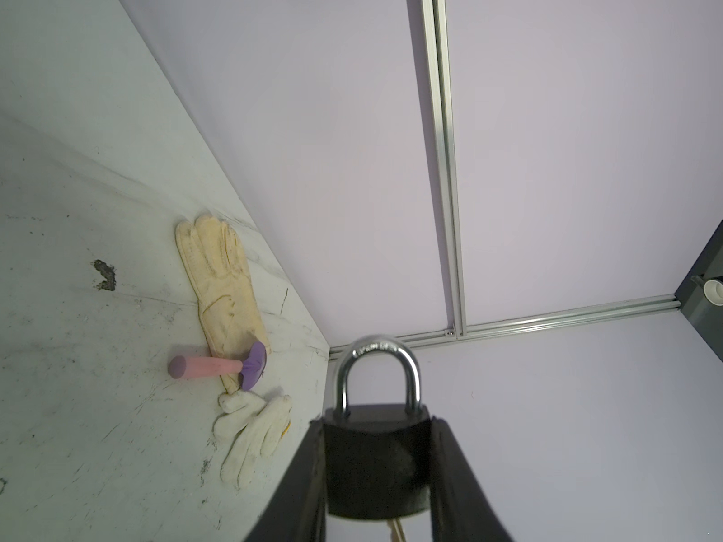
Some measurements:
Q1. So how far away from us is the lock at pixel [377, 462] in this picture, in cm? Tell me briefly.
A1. In this image, the depth of the lock at pixel [377, 462] is roughly 9.1 cm.

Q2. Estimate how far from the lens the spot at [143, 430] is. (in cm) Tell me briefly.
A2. The range from the camera to the spot at [143, 430] is 34.1 cm.

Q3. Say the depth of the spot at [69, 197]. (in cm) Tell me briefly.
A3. The spot at [69, 197] has a depth from the camera of 30.9 cm.

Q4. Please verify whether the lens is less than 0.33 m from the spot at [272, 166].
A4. no

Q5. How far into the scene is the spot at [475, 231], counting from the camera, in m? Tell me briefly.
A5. The z-distance from the camera to the spot at [475, 231] is 0.628 m.

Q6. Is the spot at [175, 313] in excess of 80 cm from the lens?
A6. no

